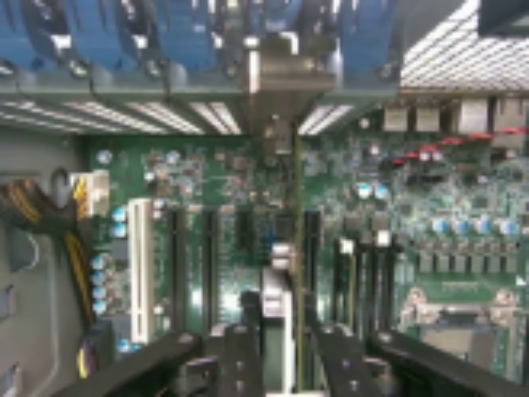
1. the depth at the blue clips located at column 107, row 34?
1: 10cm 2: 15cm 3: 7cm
3
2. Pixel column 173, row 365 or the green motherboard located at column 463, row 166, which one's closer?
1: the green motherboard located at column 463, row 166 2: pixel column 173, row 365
2
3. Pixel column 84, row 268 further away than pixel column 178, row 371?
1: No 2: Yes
2
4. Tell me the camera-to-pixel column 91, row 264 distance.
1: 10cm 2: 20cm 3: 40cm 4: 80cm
2
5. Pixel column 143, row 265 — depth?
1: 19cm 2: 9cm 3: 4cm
1
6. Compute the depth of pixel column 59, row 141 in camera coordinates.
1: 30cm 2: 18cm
2
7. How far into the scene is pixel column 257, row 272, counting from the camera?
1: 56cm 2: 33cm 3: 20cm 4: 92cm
3
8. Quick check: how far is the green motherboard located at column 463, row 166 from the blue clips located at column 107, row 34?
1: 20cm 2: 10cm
1
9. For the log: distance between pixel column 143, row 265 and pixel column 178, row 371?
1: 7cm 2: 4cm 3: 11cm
3
